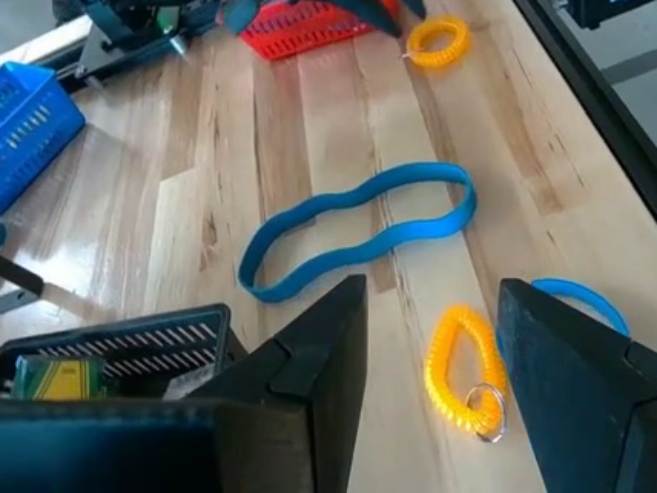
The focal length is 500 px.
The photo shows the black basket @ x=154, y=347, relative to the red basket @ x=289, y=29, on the left.
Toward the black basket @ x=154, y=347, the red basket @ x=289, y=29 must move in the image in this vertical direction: down.
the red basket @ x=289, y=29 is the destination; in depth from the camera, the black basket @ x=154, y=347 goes farther
